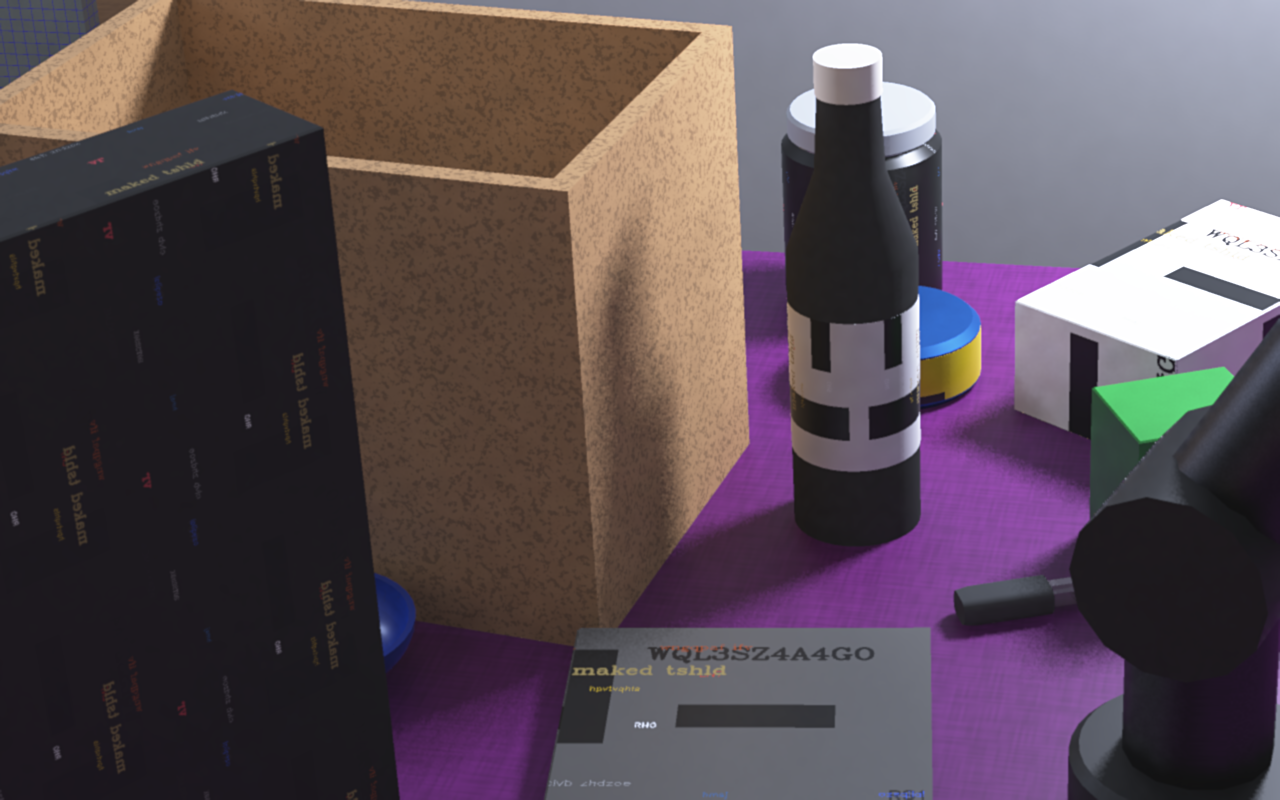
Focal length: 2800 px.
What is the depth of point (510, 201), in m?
1.150
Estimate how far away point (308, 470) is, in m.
1.005
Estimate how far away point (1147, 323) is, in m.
1.359
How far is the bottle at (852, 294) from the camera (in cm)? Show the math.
Real span ≈ 23.6 cm
Opposite edges: (845, 44), (860, 545)
Apparent span = √((860 − 845)² + (545 − 44)²) = 501 px
Depth = focal length × real span / apparent span = 2800 × 23.6 / 501 = 131.9 cm
